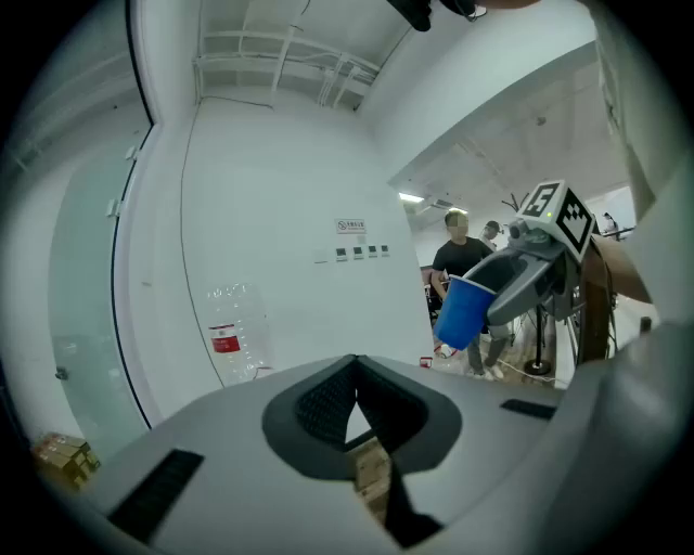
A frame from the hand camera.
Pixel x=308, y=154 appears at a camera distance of 1128 millimeters.
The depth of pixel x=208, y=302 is 499 millimeters.
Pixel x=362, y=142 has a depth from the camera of 1453 millimeters.
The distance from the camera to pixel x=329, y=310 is 1018 millimeters.
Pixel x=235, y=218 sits 830 millimeters from the camera.
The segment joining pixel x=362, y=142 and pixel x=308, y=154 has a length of 723 millimeters.
